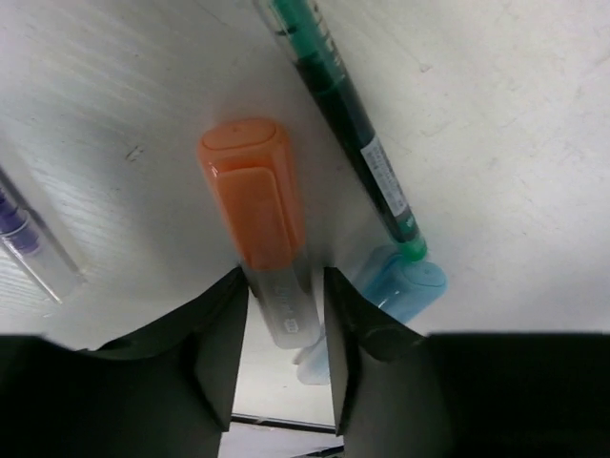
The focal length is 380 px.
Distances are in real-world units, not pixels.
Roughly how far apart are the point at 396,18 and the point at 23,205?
0.376 feet

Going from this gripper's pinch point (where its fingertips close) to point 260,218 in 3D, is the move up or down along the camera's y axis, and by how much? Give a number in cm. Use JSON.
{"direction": "up", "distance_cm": 2.1}

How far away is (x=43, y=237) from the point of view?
119 millimetres

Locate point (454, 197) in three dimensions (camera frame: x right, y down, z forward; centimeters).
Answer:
(5.2, -1.2, 12.3)

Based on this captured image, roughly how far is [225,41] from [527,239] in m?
0.131

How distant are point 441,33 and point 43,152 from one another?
104 mm

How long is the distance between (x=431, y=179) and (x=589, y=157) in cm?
4.9

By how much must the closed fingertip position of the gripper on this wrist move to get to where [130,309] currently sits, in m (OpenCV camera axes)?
(-0.068, 0.017, 0.012)

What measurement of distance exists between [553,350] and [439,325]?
177mm

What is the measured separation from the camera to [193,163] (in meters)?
0.105

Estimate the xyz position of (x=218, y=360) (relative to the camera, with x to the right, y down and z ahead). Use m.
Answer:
(-0.021, 0.034, 0.098)

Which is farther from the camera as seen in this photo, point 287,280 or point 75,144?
point 287,280

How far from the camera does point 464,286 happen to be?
16.8cm

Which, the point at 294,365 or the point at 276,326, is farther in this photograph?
the point at 294,365

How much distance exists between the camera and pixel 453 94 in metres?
0.095

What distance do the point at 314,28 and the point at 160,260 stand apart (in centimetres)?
9.8

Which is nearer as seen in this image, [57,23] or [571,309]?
[57,23]

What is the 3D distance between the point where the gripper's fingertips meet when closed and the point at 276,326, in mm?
24

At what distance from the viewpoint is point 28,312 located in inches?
6.21

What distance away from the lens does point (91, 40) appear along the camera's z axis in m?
0.079

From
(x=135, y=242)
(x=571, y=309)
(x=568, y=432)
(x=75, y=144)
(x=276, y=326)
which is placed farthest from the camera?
(x=571, y=309)

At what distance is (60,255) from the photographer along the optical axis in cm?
12.7

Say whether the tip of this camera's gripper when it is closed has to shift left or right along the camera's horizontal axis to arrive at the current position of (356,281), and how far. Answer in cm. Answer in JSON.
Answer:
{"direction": "right", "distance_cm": 2.9}

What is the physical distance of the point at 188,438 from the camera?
0.076 m

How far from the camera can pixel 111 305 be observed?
0.159 meters

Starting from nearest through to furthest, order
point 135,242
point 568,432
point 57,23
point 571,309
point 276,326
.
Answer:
point 568,432 < point 57,23 < point 135,242 < point 276,326 < point 571,309

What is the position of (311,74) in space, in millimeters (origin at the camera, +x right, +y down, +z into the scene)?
(3, -34, 81)
